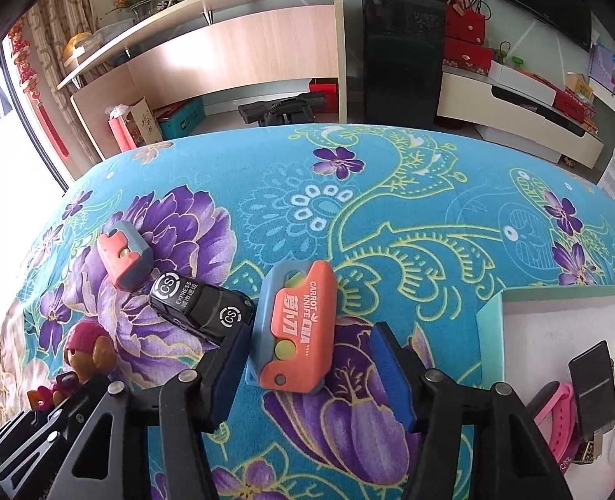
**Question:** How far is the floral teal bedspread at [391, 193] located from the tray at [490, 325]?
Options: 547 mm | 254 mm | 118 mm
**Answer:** 118 mm

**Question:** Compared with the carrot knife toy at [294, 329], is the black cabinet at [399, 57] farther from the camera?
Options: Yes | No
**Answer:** Yes

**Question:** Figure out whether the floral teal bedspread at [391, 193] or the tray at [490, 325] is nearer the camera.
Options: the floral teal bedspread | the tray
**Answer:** the tray

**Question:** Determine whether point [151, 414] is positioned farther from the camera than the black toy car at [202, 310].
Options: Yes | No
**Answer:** No

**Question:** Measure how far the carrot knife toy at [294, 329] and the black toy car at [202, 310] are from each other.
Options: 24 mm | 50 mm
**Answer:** 50 mm

